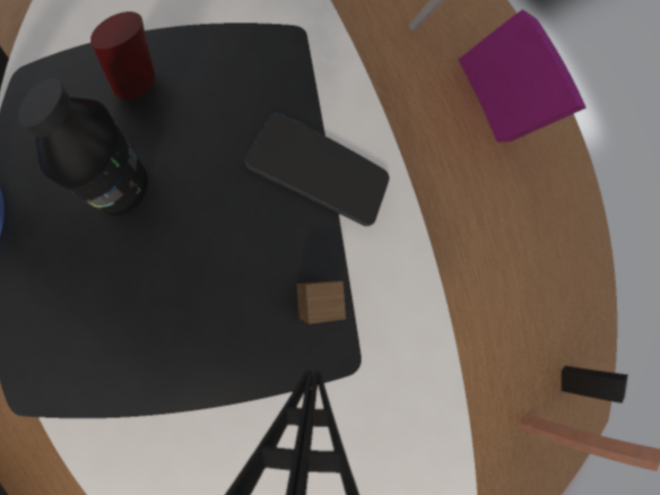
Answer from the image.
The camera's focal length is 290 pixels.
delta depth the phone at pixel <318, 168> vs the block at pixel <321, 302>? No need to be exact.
4cm
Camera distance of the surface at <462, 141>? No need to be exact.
157cm
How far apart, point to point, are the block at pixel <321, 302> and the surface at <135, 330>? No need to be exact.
17cm
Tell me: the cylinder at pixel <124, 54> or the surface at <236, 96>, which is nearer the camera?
the cylinder at pixel <124, 54>
